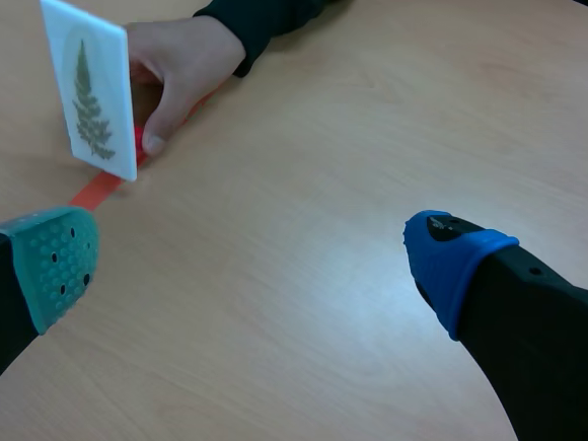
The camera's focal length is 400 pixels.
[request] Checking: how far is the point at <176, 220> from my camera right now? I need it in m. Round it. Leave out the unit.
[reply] 0.31
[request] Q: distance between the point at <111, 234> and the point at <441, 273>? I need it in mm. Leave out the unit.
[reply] 266
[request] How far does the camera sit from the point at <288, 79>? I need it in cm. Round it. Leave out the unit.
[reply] 39
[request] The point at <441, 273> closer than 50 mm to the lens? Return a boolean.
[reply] False
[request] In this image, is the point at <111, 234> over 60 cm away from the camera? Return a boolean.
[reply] False
